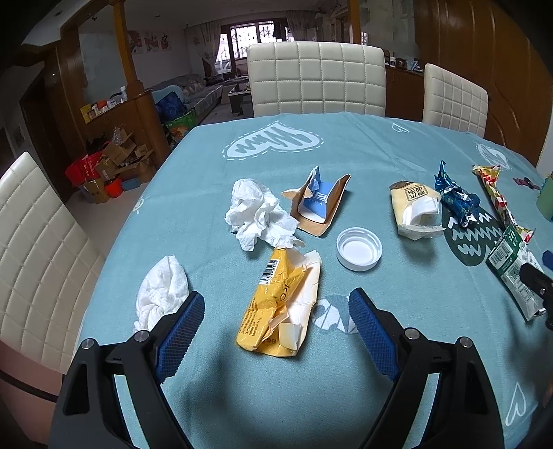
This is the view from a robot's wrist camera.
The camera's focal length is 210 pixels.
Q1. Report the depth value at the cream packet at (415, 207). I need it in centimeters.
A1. 16.3 centimeters.

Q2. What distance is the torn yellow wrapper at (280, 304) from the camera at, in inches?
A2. 5.3 inches.

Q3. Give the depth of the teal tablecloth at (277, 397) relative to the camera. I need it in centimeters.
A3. 10.6 centimeters.

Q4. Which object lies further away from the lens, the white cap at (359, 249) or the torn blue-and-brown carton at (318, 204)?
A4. The torn blue-and-brown carton.

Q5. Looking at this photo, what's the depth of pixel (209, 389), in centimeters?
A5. 11.0 centimeters.

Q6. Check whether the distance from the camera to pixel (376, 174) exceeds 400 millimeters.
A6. No.

